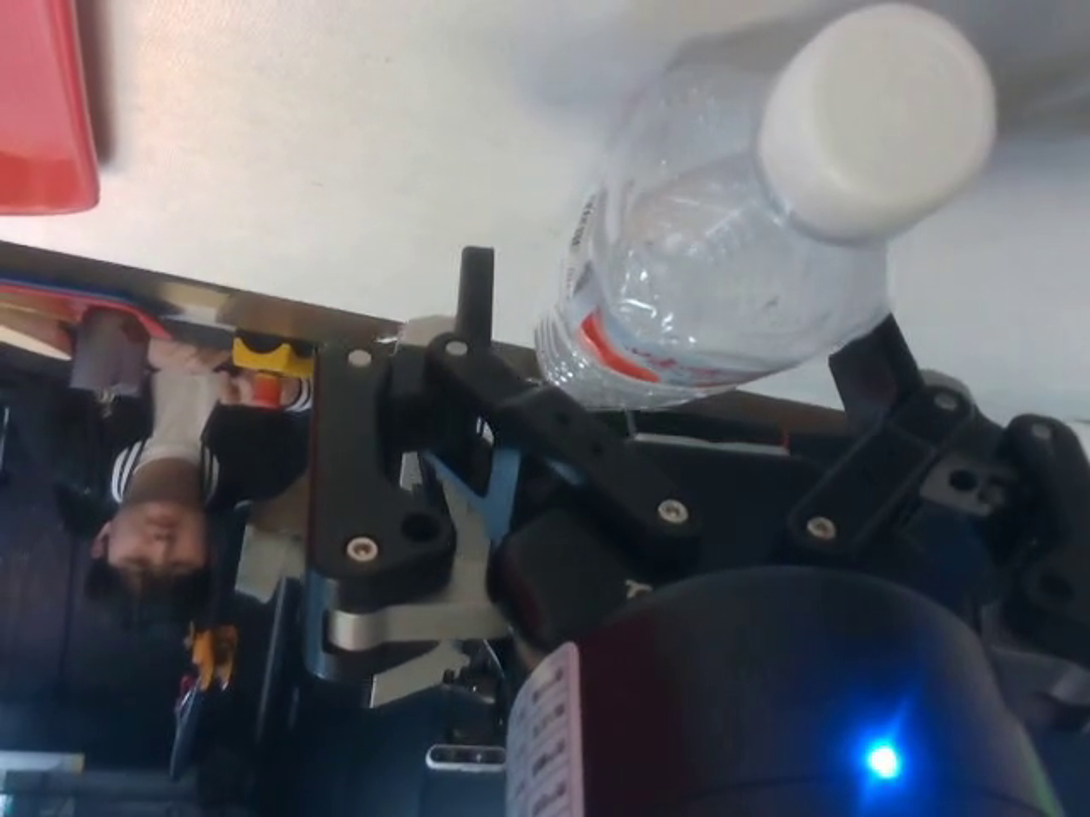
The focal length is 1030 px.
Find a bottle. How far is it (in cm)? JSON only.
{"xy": [746, 205], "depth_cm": 17.9}
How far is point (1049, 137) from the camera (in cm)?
23.2
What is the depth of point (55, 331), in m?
1.193
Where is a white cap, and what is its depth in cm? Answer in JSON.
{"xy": [879, 111], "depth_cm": 15.0}
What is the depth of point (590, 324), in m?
0.239
